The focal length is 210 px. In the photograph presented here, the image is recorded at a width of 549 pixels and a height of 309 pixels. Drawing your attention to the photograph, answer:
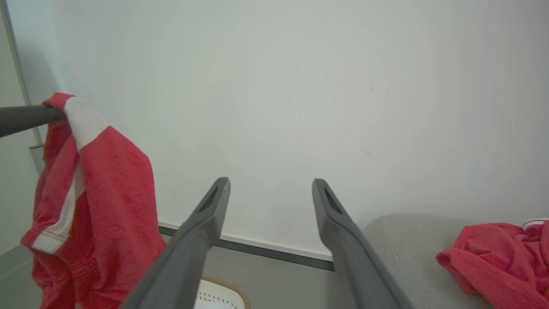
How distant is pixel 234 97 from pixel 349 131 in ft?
1.093

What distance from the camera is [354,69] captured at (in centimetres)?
49.9

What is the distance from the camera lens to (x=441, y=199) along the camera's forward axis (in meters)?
0.554

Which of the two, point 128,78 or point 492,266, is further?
point 128,78

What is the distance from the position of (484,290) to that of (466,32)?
20.09 inches

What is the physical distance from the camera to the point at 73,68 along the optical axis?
677 millimetres

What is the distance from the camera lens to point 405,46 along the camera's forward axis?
458 mm

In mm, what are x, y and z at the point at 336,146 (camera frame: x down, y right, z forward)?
(-68, 173, 574)

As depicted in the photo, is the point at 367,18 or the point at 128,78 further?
the point at 128,78

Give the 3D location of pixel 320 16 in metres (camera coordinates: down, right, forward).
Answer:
(-0.360, 0.110, 0.476)

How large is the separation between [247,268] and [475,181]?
0.720 meters

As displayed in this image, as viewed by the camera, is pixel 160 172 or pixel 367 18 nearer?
pixel 367 18

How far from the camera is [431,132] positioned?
1.660ft

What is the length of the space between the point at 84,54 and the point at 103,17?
14.8 centimetres

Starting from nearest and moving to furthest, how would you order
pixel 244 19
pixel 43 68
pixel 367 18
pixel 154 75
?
pixel 367 18 → pixel 244 19 → pixel 154 75 → pixel 43 68

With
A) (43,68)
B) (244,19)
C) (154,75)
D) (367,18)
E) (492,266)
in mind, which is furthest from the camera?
(43,68)

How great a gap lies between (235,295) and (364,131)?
51.7 centimetres

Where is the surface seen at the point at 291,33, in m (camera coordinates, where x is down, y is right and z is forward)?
(-0.336, 0.044, 0.504)

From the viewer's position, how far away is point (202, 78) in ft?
1.946

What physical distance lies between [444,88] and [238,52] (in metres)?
0.510

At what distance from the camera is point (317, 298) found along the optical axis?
62.5 cm

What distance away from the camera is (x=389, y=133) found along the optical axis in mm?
530

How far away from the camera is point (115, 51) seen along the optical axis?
62.4 cm
